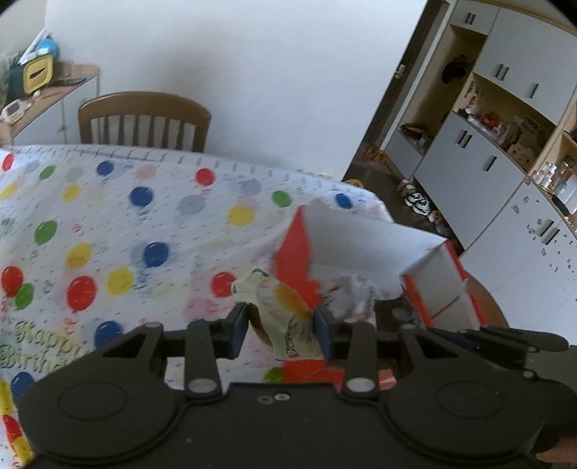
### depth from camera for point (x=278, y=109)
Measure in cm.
~108.6 cm.

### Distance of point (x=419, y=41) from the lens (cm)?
~197.5 cm.

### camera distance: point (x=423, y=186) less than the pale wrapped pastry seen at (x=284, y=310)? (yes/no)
No.

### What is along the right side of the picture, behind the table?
White cabinets with dark handles are along the right side.

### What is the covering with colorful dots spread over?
The dotted cloth is spread over the table.

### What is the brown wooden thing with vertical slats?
A chair

